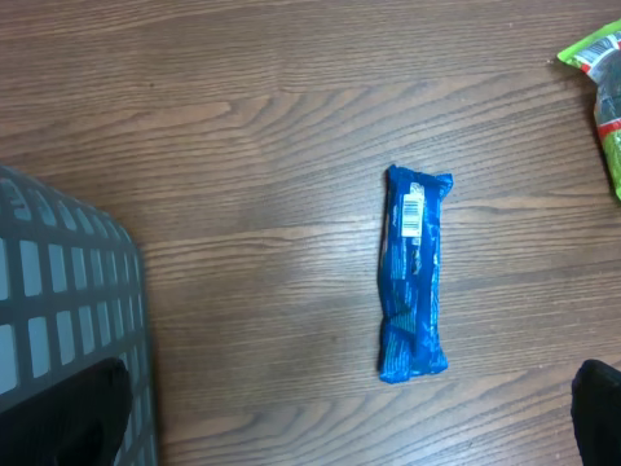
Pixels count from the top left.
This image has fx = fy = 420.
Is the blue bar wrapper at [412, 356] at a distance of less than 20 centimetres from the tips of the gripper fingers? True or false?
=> false
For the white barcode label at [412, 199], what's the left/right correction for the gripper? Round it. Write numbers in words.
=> right six centimetres
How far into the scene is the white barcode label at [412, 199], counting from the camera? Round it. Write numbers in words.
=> thirty-seven centimetres
